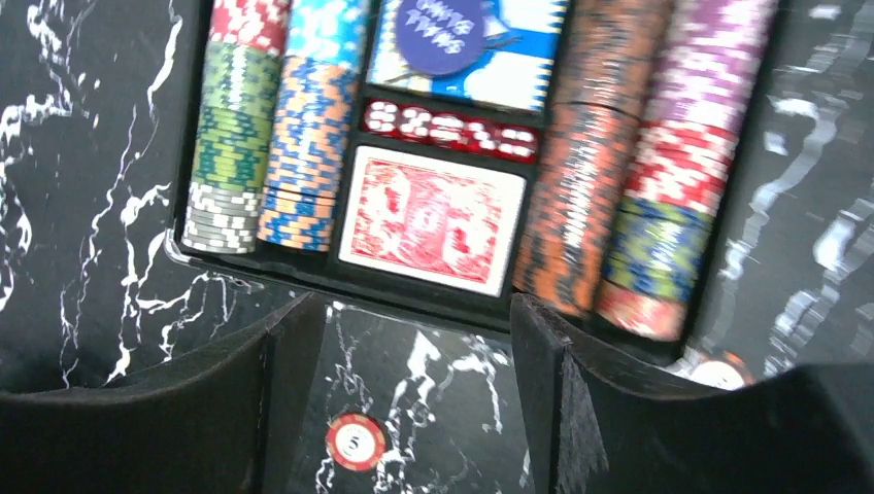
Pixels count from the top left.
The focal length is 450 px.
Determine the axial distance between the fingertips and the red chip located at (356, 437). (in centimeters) 1.3
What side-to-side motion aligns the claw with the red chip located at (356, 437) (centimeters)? left by 4.6
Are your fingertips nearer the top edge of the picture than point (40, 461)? yes
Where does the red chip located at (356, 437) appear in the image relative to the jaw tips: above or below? below
